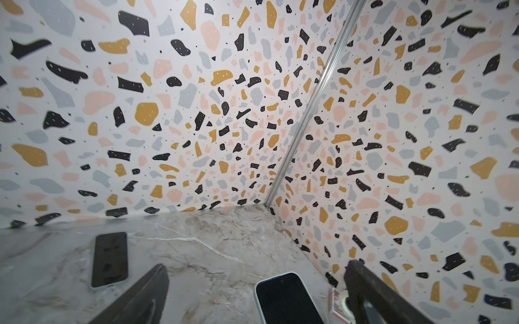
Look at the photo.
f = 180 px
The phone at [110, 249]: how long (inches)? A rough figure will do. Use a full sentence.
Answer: The actual length of the phone at [110, 249] is close to 5 in.
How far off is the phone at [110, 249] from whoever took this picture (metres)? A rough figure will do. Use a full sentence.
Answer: The phone at [110, 249] appears at a camera distance of 0.48 m.
